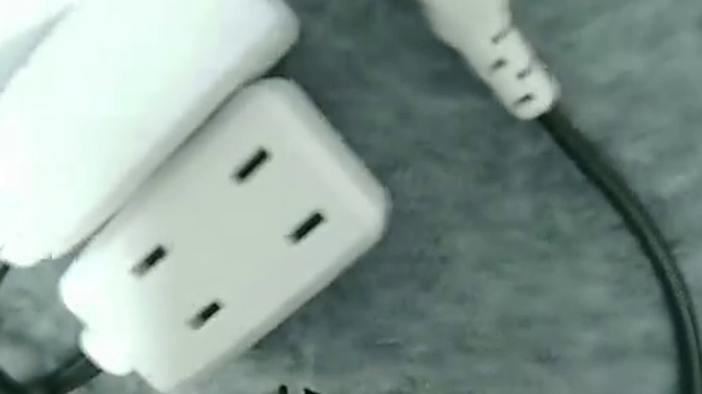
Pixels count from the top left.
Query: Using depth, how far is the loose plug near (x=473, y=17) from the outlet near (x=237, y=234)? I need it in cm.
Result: 4.4
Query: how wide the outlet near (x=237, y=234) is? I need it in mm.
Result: 28
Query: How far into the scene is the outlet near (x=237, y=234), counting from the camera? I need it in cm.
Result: 9.5
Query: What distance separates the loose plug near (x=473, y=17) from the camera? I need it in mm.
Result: 92
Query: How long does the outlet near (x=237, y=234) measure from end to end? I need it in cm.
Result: 5.0
